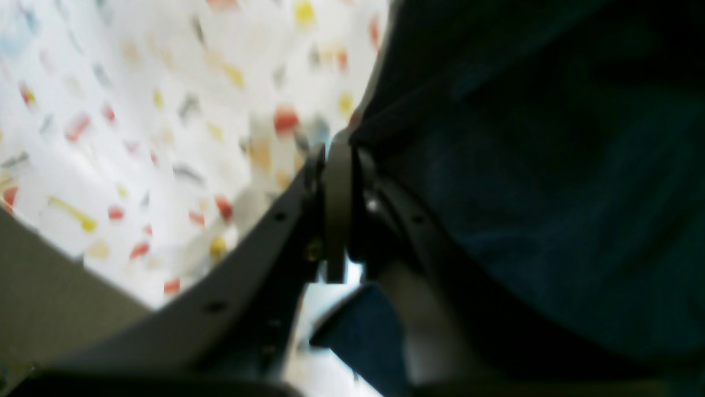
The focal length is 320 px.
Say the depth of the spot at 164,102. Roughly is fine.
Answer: Roughly 0.15 m from the viewpoint.
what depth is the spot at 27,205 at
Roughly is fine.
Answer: Its depth is about 0.17 m.
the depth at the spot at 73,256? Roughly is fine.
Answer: Somewhere near 0.18 m.
